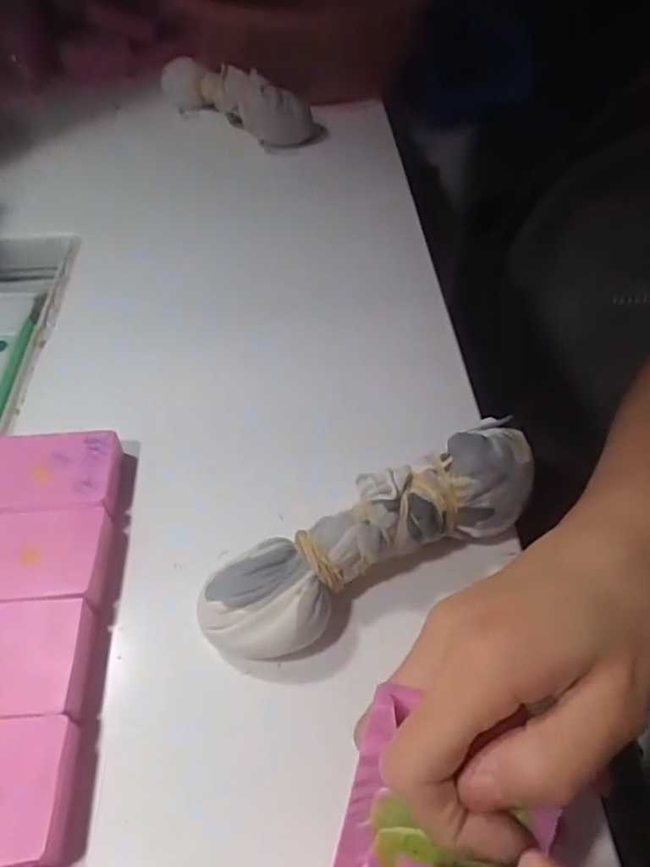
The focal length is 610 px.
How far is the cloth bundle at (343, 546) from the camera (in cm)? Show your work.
Opposite edges: (204, 635), (529, 445)
Actual size ~ 16.2 cm
Apparent size = sqrt((529 - 204)**2 + (635 - 445)**2) = 376 px
Depth = focal length * actual size / apparent size = 610 * 16.2 / 376 = 26.3 cm
